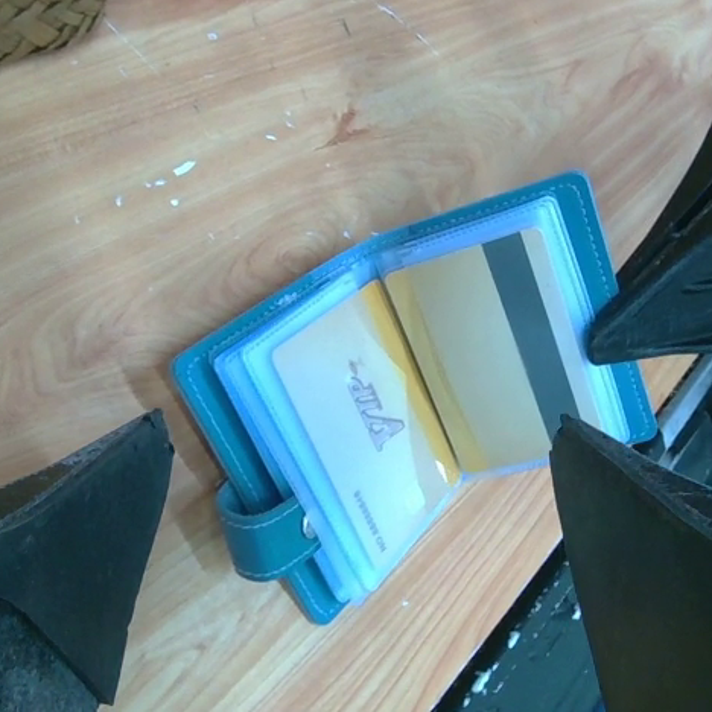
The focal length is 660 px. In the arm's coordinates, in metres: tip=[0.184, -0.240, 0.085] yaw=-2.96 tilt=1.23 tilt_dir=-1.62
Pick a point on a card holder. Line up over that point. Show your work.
Card holder: pixel (286, 543)
Going straight down, the gripper lands at: (252, 454)
Error right in the picture: about 0.011 m
Error up in the picture: about -0.025 m
Picture right, in the arm's axes = (cos(yaw), sin(yaw)) = (cos(-2.96), sin(-2.96)) = (-0.984, -0.181)
Picture up, in the arm's axes = (-sin(yaw), cos(yaw)) = (0.181, -0.984)
Move = error right * picture right + error up * picture up = 0.011 * (-0.984, -0.181) + (-0.025) * (0.181, -0.984) = (-0.015, 0.023) m
Goal = tip + move = (0.184, -0.240) + (-0.015, 0.023) = (0.169, -0.217) m
Distance to move = sqrt((-0.015)^2 + 0.023^2) = 0.027 m
Lined up to begin with (within 0.02 m)? 0.027 >= 0.02, so no
